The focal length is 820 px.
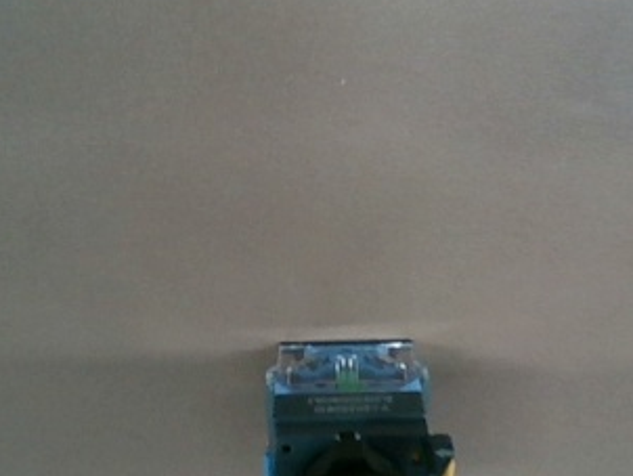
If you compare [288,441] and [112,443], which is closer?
[288,441]

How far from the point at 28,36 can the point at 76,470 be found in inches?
4.13

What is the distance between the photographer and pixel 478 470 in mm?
207

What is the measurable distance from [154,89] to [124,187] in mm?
23

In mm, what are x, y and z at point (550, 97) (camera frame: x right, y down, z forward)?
(51, -31, 174)

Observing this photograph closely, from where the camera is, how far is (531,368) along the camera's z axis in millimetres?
197

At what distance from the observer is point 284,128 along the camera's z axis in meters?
0.18

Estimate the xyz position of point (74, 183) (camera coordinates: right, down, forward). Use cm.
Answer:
(-5.2, -1.2, 18.1)

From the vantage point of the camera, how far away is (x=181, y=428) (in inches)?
7.96

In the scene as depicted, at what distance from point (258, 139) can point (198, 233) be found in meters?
0.03

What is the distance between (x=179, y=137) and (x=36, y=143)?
30mm

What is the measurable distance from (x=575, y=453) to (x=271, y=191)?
105mm

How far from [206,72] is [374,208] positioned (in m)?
0.05

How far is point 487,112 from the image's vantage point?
0.17 metres

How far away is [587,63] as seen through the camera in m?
0.17

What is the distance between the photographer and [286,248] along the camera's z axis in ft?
0.61

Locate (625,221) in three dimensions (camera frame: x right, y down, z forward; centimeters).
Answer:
(7.2, -0.4, 18.4)

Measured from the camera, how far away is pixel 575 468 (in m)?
0.21

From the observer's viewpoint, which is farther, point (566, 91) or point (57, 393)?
point (57, 393)

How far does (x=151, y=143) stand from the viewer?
0.18 m

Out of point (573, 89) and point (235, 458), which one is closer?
point (573, 89)
